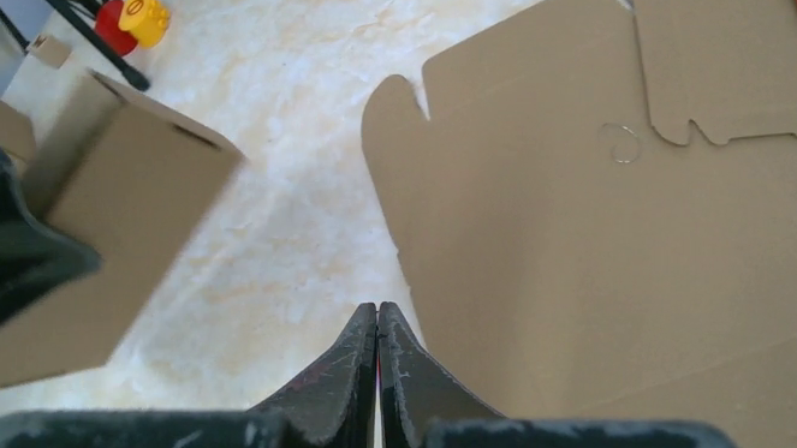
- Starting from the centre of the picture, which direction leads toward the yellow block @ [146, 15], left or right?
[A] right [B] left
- [B] left
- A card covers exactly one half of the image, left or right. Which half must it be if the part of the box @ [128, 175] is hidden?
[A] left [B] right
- [A] left
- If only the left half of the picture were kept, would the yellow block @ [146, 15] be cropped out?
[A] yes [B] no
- [B] no
